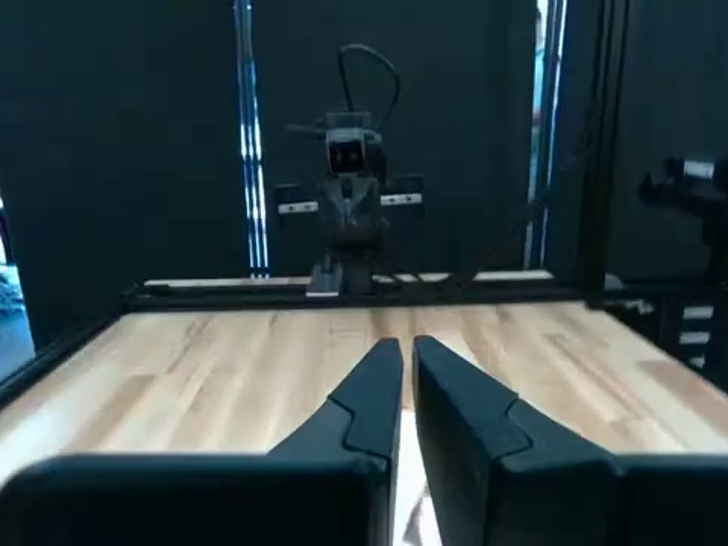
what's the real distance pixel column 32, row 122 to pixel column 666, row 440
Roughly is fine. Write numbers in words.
one thousand three hundred twenty-four millimetres
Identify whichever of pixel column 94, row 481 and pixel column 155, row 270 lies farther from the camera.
pixel column 155, row 270
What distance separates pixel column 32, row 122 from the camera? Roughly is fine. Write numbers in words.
one thousand one hundred thirteen millimetres
